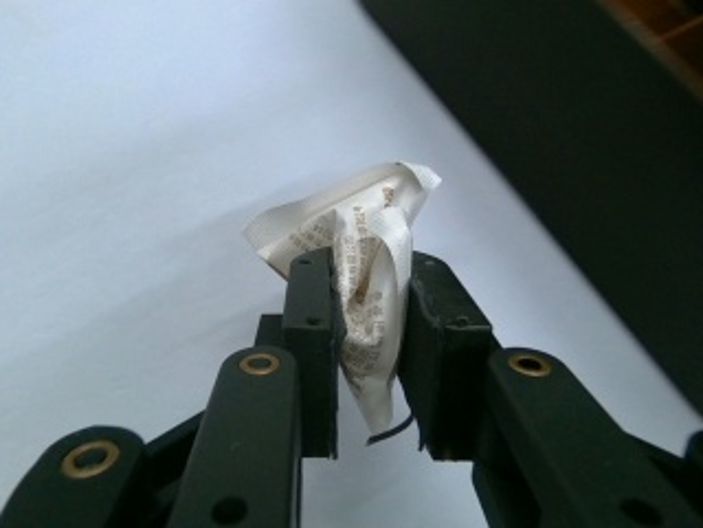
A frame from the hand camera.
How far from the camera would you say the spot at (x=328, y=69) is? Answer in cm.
17 cm

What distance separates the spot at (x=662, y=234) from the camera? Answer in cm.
12 cm

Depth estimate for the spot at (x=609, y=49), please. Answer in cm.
11 cm

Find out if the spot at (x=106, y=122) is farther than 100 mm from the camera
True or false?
true

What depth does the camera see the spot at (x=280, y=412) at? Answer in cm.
6 cm

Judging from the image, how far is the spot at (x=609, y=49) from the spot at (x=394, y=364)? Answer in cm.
9 cm

